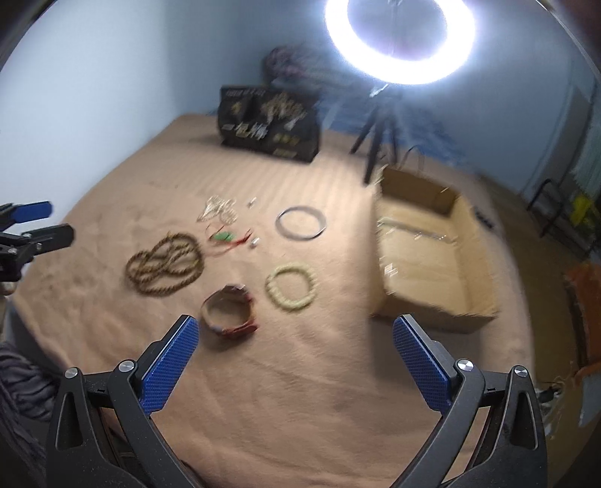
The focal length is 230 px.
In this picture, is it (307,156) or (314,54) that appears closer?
(307,156)

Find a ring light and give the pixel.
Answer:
(400, 38)

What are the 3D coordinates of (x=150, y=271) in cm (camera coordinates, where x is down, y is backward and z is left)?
(3.0, -26.8, 19.7)

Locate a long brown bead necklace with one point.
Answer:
[163,265]

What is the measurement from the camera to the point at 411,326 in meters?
0.090

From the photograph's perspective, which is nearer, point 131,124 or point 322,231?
point 322,231

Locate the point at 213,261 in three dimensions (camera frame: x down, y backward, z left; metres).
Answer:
(0.016, -0.286, 0.106)

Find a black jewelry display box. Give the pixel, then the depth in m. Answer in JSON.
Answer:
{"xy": [269, 124], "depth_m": 0.426}

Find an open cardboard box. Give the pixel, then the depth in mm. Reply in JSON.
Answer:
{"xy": [432, 259], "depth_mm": 304}

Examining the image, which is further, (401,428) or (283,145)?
(283,145)

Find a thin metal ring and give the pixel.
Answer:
(301, 222)

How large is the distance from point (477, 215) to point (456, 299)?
264 mm

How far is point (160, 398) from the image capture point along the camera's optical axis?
62 millimetres

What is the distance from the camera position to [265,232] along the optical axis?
32.4 centimetres

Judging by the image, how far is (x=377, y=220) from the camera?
272 millimetres

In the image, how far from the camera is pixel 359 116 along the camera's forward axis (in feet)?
2.484

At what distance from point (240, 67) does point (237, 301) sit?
103.4 cm

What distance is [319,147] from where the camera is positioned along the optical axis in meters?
0.485

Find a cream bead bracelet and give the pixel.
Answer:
[291,287]

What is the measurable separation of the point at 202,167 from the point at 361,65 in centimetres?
37.1

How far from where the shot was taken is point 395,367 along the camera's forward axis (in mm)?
212

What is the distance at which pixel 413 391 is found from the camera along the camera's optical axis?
19.4 centimetres

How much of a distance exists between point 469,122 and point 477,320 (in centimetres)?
172.5
